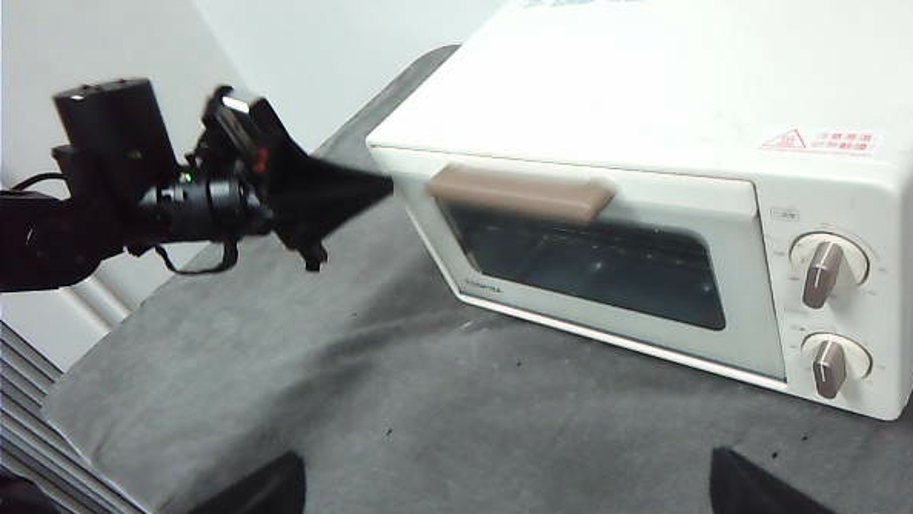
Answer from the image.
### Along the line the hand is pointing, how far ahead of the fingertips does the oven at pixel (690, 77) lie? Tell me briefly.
331mm more.

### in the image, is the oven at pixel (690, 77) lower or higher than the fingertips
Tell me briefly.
In the image, the oven at pixel (690, 77) appears higher than the fingertips.

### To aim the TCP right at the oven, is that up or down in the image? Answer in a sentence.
Head up to aim at the oven.

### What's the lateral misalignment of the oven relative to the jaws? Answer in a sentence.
That's 111mm to the right.

